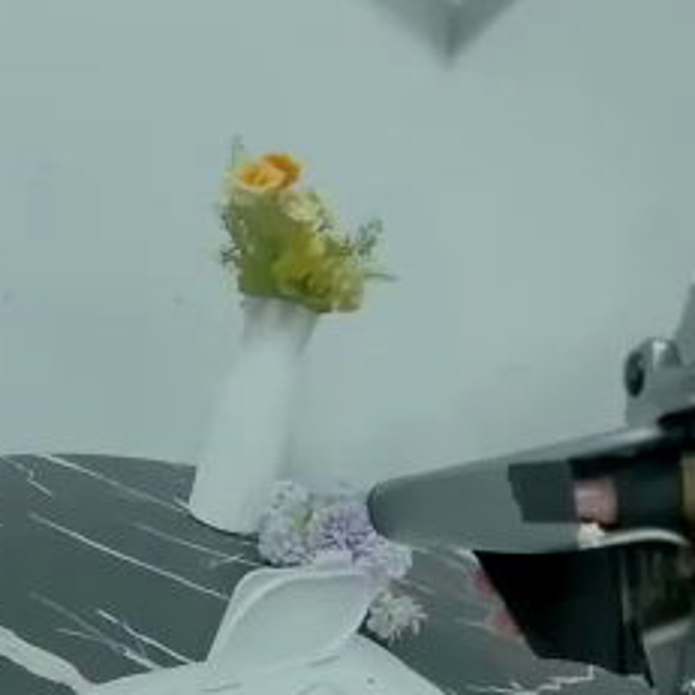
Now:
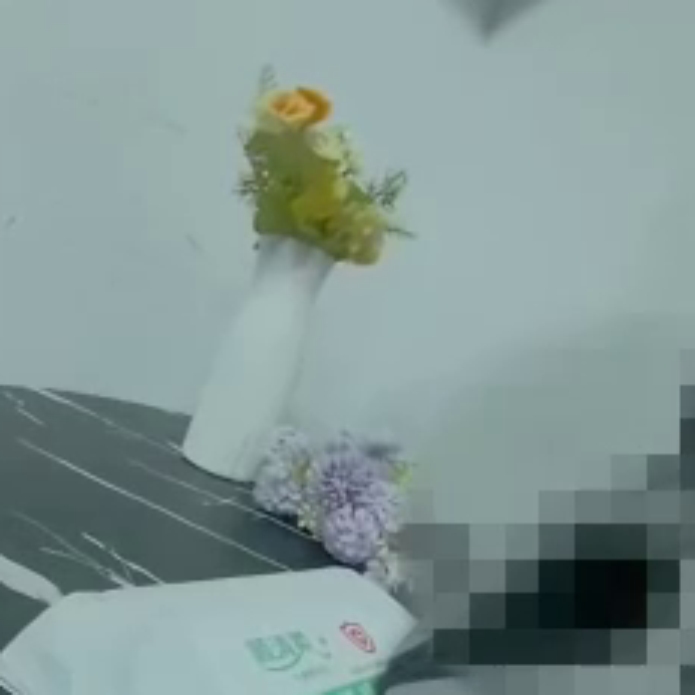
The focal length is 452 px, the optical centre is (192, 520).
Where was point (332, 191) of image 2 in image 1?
[310, 248]
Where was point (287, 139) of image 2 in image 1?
[261, 208]
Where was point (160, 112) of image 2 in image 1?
[141, 178]
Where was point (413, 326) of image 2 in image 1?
[406, 356]
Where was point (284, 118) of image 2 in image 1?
[255, 190]
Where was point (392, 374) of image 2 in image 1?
[390, 405]
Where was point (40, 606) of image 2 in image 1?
[65, 692]
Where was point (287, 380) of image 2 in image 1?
[283, 434]
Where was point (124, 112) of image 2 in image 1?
[106, 181]
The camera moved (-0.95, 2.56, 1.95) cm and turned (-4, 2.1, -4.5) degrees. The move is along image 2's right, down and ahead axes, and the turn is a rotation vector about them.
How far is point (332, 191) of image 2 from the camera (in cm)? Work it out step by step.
Match in image 1: (310, 248)
Lens distortion: too large to triangulate
Depth by eye ~ 33.9 cm
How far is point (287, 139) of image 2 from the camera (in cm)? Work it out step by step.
Match in image 1: (261, 208)
Lens distortion: too large to triangulate
Depth by eye ~ 28.8 cm
